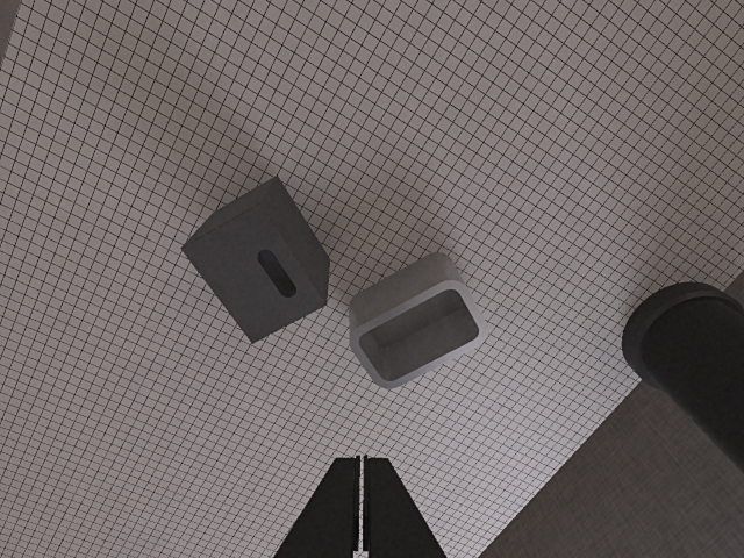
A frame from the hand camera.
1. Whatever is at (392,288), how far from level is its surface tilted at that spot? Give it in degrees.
90°
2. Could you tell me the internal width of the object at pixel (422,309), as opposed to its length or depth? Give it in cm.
4.3 centimetres
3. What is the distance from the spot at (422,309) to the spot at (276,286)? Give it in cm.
13.0 centimetres
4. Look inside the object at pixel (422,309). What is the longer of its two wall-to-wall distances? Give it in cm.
7.4 centimetres
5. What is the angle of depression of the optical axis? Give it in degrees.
67°
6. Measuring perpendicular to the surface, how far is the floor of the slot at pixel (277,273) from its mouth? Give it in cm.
1.0 centimetres
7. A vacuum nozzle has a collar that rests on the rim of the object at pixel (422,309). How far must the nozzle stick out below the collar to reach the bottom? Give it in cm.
4.6 centimetres
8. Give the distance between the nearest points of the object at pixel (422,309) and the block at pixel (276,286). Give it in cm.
3.4 centimetres
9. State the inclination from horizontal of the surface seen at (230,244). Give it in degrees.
0°
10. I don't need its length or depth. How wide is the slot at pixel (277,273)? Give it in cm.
1.0 centimetres
